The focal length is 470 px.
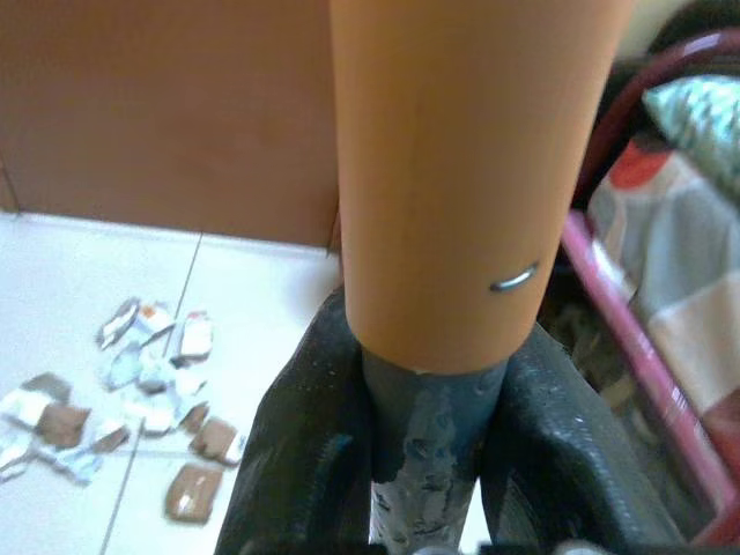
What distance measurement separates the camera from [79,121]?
3.123 feet

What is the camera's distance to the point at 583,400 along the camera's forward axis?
0.062m

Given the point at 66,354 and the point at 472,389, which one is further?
the point at 66,354

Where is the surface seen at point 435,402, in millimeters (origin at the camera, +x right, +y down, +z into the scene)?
(8, 17, 62)

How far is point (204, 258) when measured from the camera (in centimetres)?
111.8

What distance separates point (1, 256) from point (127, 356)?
386 mm

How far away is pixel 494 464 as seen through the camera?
0.230 ft

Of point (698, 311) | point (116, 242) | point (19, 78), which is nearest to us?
point (698, 311)

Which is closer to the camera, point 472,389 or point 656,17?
point 472,389

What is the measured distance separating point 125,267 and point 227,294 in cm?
22.7

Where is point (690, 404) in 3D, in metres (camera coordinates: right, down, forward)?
(0.477, 0.192, 0.703)

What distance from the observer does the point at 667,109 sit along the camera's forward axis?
0.845 meters

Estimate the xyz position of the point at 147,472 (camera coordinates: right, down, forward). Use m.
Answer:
(-0.369, 0.319, 0.763)

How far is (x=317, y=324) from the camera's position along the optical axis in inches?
2.93

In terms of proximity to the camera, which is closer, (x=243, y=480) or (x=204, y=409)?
(x=243, y=480)

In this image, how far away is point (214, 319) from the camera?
1.001 m

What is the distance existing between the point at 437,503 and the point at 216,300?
1.027 meters

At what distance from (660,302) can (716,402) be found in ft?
0.590

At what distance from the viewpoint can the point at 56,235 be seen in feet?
3.464

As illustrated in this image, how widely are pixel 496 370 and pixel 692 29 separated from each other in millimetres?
1148

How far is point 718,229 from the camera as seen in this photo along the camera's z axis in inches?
28.48

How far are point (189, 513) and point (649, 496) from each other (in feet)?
2.685

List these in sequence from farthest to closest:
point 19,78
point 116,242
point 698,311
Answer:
1. point 116,242
2. point 19,78
3. point 698,311
